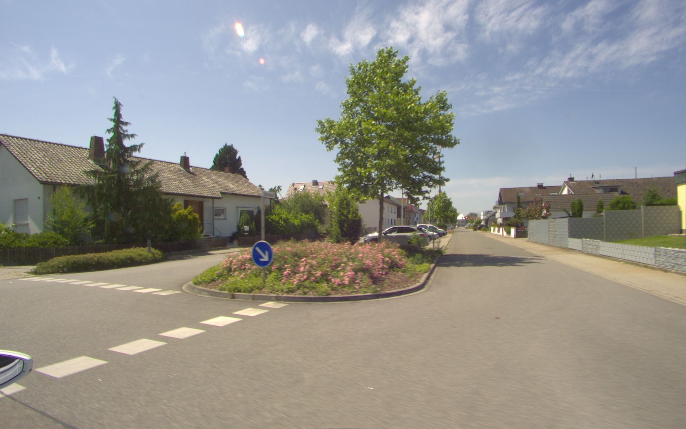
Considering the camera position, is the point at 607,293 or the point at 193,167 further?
the point at 193,167

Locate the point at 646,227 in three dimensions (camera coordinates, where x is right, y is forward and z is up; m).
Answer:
(17.92, 20.75, -0.37)

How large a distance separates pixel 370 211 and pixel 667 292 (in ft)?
203

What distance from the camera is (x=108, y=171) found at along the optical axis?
74.4 feet

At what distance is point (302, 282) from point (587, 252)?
58.5 ft

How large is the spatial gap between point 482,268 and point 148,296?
453 inches

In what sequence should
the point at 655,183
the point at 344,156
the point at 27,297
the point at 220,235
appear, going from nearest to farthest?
the point at 27,297
the point at 344,156
the point at 220,235
the point at 655,183

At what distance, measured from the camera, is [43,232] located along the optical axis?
17.0 metres

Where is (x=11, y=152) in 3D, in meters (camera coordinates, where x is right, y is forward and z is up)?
(-19.24, 20.32, 3.79)

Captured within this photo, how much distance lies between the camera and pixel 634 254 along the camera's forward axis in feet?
45.8

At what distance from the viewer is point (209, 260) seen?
56.5ft

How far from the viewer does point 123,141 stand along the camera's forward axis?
19490 millimetres

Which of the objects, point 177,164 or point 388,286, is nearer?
point 388,286

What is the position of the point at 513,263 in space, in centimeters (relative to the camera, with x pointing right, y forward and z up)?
(760, 1565, -181)

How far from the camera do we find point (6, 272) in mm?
13079

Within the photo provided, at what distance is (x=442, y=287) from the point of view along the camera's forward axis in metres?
9.47

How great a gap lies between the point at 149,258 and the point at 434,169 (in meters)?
13.9

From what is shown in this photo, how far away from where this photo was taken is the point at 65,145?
23121 mm

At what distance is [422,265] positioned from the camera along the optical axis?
13084mm

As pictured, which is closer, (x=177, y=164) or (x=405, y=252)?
(x=405, y=252)

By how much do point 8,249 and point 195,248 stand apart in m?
8.98

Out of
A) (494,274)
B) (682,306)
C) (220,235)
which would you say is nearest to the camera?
(682,306)

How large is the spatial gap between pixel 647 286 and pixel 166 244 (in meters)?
21.6
